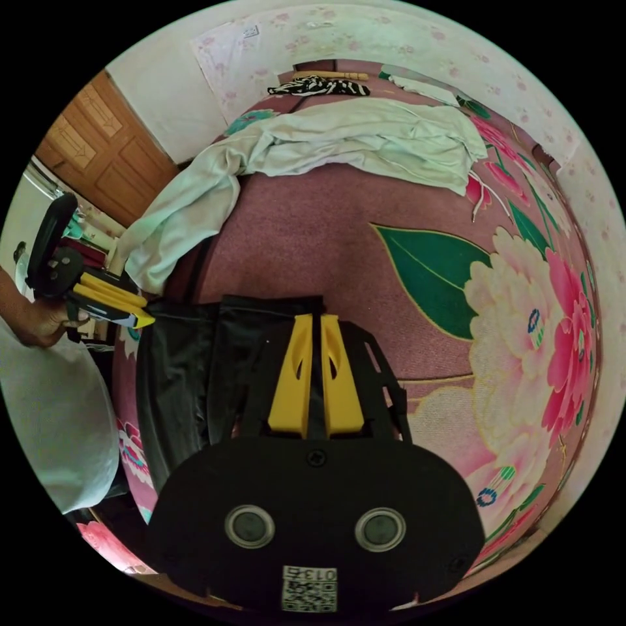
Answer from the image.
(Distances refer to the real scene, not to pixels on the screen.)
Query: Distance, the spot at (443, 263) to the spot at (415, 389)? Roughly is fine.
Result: Approximately 19 cm
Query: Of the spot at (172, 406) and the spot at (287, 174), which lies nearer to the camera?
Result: The spot at (172, 406)
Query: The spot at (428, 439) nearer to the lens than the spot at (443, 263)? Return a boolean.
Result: True
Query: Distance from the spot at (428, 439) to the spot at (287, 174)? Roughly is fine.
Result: Approximately 47 cm
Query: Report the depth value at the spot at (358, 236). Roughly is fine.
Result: Approximately 24 cm
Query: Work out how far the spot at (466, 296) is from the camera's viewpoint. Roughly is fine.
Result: Approximately 22 cm
